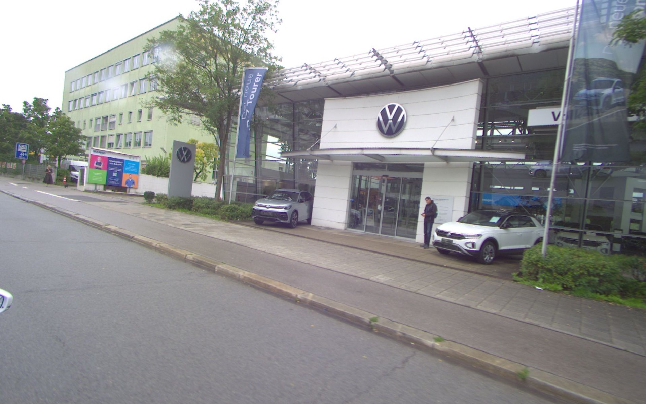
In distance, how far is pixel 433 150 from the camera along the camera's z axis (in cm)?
1121

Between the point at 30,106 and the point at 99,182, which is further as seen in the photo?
the point at 30,106

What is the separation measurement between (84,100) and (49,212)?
52.3 meters

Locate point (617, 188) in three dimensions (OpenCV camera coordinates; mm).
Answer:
(25601, -1871, 28952)

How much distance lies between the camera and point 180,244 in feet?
28.5

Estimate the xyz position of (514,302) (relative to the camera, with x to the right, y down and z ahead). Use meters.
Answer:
(3.54, 1.63, 6.19)

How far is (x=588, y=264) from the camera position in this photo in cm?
730

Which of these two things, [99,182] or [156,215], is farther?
[99,182]

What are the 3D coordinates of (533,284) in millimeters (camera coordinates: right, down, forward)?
(4858, 1650, 7728)

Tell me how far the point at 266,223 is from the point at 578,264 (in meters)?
11.6

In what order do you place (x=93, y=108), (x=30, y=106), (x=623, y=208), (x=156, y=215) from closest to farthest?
(x=156, y=215) → (x=623, y=208) → (x=30, y=106) → (x=93, y=108)

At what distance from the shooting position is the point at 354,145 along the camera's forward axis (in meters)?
15.4

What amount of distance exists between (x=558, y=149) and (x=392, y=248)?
5.36m

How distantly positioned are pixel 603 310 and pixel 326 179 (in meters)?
11.6

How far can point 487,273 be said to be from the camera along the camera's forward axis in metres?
8.58

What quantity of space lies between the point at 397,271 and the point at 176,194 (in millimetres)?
15748

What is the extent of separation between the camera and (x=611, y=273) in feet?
23.1

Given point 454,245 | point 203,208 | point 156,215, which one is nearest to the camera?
point 454,245

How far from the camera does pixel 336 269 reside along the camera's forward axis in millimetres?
7507

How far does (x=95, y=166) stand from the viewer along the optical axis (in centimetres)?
2600

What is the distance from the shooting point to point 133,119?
139ft

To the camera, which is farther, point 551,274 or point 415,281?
point 551,274

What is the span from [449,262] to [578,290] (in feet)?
10.0
